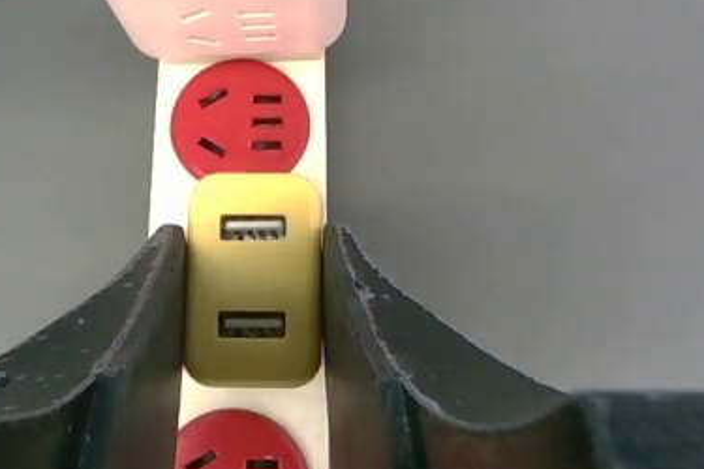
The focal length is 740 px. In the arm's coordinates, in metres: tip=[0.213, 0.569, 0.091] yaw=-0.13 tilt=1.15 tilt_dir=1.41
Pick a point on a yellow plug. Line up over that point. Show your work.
Yellow plug: pixel (252, 301)
Where the gripper would land: (257, 242)
Error right in the image ≈ -0.001 m
Error up in the image ≈ -0.012 m
Image right, in the arm's axes = (cos(yaw), sin(yaw)) = (cos(-0.13), sin(-0.13)) = (0.992, -0.130)
Image up, in the arm's axes = (-sin(yaw), cos(yaw)) = (0.130, 0.992)
Move = error right × image right + error up × image up = -0.001 × (0.992, -0.130) + (-0.012) × (0.130, 0.992) = (-0.003, -0.012) m
Target = tip + move = (0.213, 0.569) + (-0.003, -0.012) = (0.210, 0.557) m
Length of the move = √((-0.003)² + (-0.012)²) = 0.012 m
Already lined up (within 0.02 m)? 0.012 < 0.02, so yes
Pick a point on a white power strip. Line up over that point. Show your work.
White power strip: pixel (295, 408)
Where the gripper would land: (257, 242)
Error right in the image ≈ 0.012 m
Error up in the image ≈ -0.035 m
Image right, in the arm's axes = (cos(yaw), sin(yaw)) = (cos(-0.13), sin(-0.13)) = (0.992, -0.130)
Image up, in the arm's axes = (-sin(yaw), cos(yaw)) = (0.130, 0.992)
Move = error right × image right + error up × image up = 0.012 × (0.992, -0.130) + (-0.035) × (0.130, 0.992) = (0.007, -0.036) m
Target = tip + move = (0.213, 0.569) + (0.007, -0.036) = (0.220, 0.533) m
Length of the move = √(0.007² + (-0.036)²) = 0.037 m
Already lined up (within 0.02 m)? 0.037 ≥ 0.02, so no
